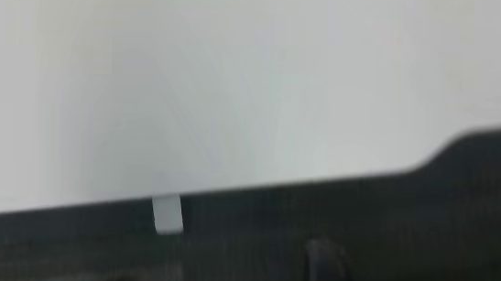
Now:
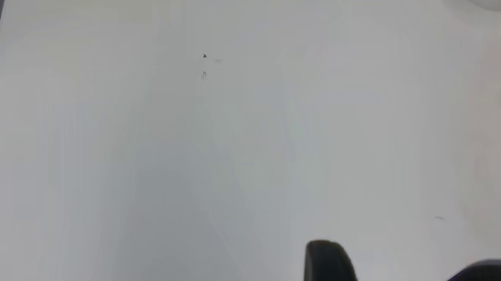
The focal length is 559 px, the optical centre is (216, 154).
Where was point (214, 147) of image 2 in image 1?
[175, 38]
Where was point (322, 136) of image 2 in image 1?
[294, 14]
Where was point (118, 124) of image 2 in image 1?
[63, 20]
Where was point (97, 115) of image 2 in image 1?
[37, 12]
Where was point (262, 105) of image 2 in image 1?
out of view
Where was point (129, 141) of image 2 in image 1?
[79, 40]
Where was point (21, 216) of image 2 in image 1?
out of view
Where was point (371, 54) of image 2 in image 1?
out of view
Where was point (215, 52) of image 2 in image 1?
out of view
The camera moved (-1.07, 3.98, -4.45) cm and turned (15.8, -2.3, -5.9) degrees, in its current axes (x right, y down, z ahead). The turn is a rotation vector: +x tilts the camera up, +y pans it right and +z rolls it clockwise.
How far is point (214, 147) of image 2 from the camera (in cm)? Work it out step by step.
In image 1: (175, 38)
Lens distortion: small
Without the rotation = (175, 38) rotated by (-15.8, 2.3, 5.9) degrees = (202, 191)
Shift in y = 191 - 147 = 44 px
Pixels from centre = 191 - 154 = 37 px
Depth = (focal length * move down - pixels from centre * move ahead) / shift = (559 * 3.98 - 37 * (-4.45)) / 44 = (2224.82 - (-164.65)) / 44 = 2389.47 / 44 = 54.3 cm
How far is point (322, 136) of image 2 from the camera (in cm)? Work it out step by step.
In image 1: (294, 14)
Lens distortion: small
Without the rotation = (294, 14) rotated by (-15.8, 2.3, 5.9) degrees = (320, 180)
Shift in y = 180 - 136 = 44 px
Pixels from centre = 180 - 154 = 26 px
Depth = (focal length * move down - pixels from centre * move ahead) / shift = (559 * 3.98 - 26 * (-4.45)) / 44 = (2224.82 - (-115.7)) / 44 = 2340.52 / 44 = 53.2 cm
